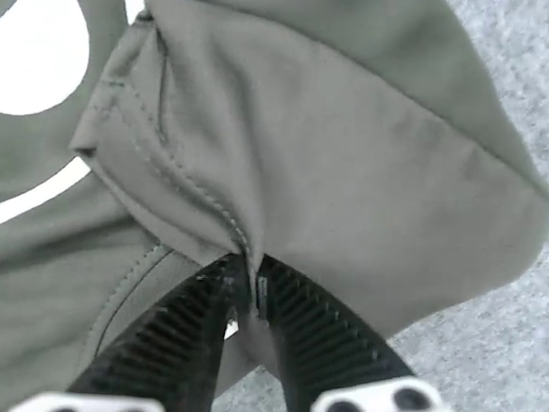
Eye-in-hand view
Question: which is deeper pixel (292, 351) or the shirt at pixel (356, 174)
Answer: the shirt at pixel (356, 174)

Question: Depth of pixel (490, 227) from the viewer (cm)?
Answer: 14.0 centimetres

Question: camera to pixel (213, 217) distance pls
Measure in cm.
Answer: 12.4 centimetres

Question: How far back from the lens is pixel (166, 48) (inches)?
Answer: 4.4 inches

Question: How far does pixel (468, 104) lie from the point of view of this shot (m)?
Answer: 0.129 metres

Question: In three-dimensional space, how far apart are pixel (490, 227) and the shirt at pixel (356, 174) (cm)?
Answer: 4.9 centimetres

